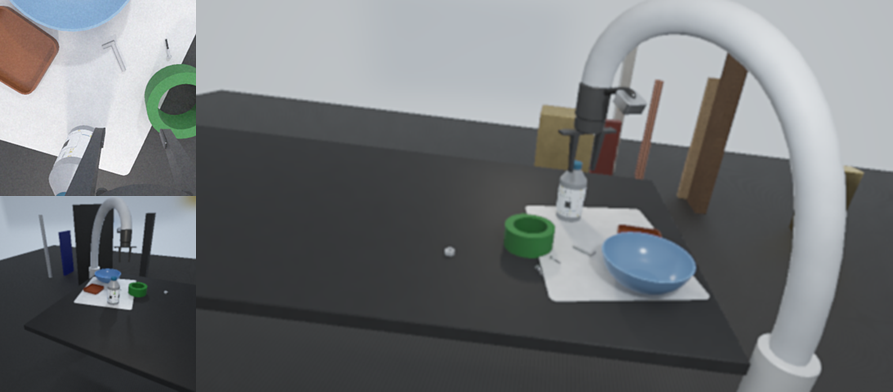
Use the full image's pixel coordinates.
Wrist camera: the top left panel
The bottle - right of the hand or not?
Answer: no
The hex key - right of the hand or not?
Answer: no
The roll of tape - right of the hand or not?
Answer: yes
